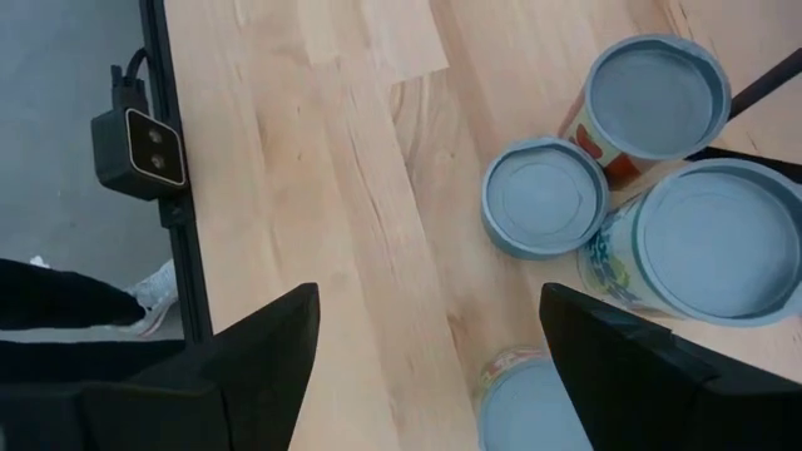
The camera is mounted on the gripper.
(1) How wide is the blue-grey lid at column 544, row 188, so I know how far to open the claw in cm? Tell me briefly.
Solution: Just about 6.4 cm.
(2) Checking: how far is the can at column 647, row 117 from my camera right now in cm? Tell me briefly.
Solution: The can at column 647, row 117 sits about 19.7 cm away.
